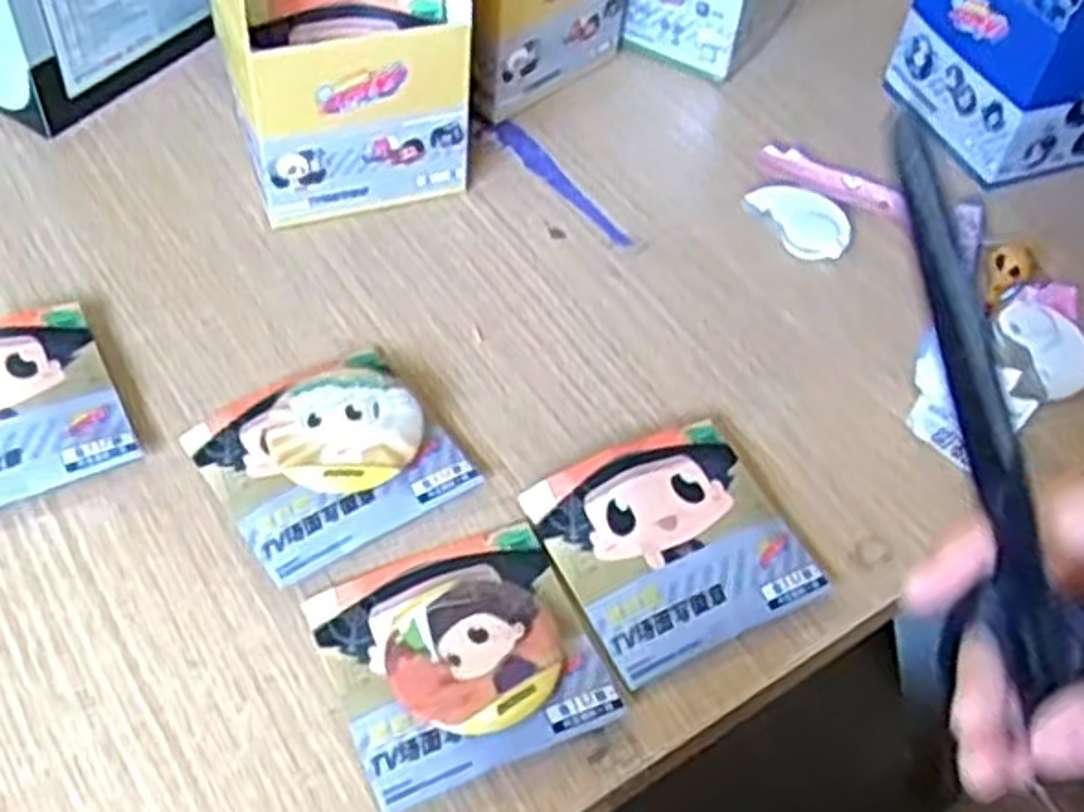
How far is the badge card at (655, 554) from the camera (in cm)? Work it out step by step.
Edge pixels: (615, 446), (729, 640)
Actual span ≈ 8.1 cm
Span in the image = √((729 − 615)² + (640 − 446)²) = 225 px
Focal length ≈ 1120 px
Depth = focal length × actual span ÷ span in the image = 1120 × 8.1 ÷ 225 = 40.3 cm
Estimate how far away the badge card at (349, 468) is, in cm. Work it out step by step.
Edge pixels: (225, 513), (425, 406)
Actual span ≈ 8.4 cm
Span in the image = √((425 − 225)² + (513 − 406)²) = 227 px
Depth = focal length × actual span ÷ span in the image = 1120 × 8.4 ÷ 227 = 41.4 cm
